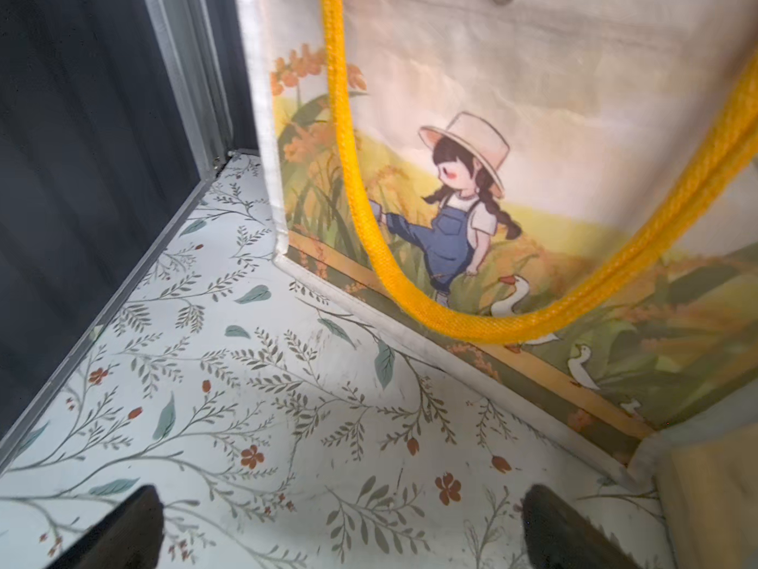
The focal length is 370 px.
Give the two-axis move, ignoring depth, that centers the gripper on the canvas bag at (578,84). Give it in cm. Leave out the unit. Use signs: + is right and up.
+8.7, +9.2
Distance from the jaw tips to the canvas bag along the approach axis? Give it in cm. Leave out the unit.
9.0
